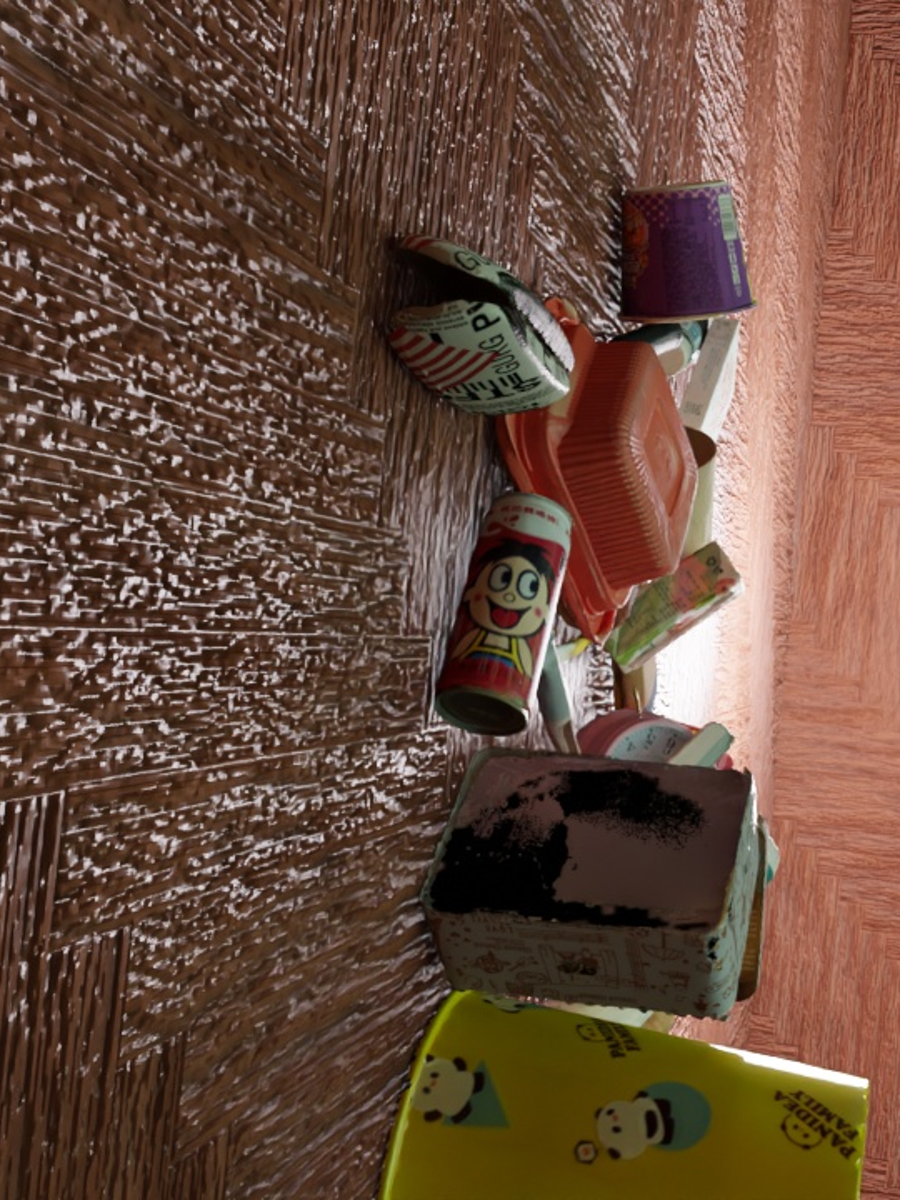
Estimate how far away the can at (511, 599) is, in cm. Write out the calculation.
Opposite edges: (536, 494), (473, 733)
Actual span ≈ 13.9 cm
Span in the image = √((536 - 473)² + (733 - 494)²) = 247 px
Focal length ≈ 1530 px
Distance from the camera = focal length · actual span / span in the image = 1530 · 13.9 / 247 = 86.1 cm
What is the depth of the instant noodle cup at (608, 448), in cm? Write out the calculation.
Opposite edges: (547, 298), (658, 577)
Actual span ≈ 19.1 cm
Span in the image = √((658 - 547)² + (577 - 298)²) = 300 px
Distance from the camera = focal length · actual span / span in the image = 1530 · 19.1 / 300 = 97.4 cm
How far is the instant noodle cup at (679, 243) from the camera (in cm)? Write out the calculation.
Opposite edges: (686, 184), (686, 320)
Actual span ≈ 10.5 cm
Span in the image = 320 - 184 = 136 px
Distance from the camera = focal length · actual span / span in the image = 1530 · 10.5 / 136 = 118.1 cm
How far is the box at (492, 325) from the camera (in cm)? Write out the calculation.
Opposite edges: (387, 340), (569, 340)
Actual span ≈ 9.1 cm
Span in the image = 569 - 387 = 182 px
Distance from the camera = focal length · actual span / span in the image = 1530 · 9.1 / 182 = 76.5 cm
